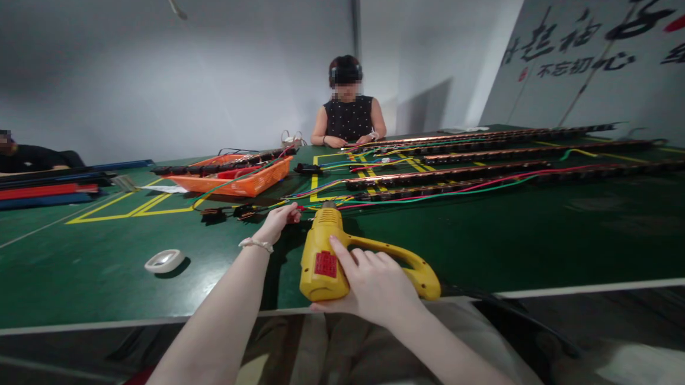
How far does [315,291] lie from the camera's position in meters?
0.233

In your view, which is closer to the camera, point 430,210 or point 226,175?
point 430,210

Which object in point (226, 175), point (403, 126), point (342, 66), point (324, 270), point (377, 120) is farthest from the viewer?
point (403, 126)

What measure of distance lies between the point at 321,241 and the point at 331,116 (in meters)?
1.196

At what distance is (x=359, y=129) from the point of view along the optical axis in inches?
49.65

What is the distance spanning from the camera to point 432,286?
0.258 meters

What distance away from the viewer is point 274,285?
0.985 feet

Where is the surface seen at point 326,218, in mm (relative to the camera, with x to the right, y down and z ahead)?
(-30, 64, 355)

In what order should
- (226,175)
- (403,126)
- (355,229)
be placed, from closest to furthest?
(355,229) → (226,175) → (403,126)

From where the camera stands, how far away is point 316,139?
4.076 feet

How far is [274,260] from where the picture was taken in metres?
0.345

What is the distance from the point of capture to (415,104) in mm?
2621

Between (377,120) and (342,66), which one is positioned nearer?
(342,66)

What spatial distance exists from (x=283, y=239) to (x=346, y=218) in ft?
0.504

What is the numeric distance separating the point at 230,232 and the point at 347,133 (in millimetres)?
1095

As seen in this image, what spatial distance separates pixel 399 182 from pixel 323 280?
0.454m

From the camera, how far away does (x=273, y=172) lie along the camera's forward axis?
640mm

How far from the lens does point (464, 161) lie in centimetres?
72.8

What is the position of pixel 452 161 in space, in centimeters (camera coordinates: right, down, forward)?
(40.4, -15.5, 73.1)

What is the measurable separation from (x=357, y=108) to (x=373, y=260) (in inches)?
50.05

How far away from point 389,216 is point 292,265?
0.242 m

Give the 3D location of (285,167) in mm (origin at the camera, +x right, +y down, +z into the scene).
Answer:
(-218, -127, 704)

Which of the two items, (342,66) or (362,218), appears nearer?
(362,218)
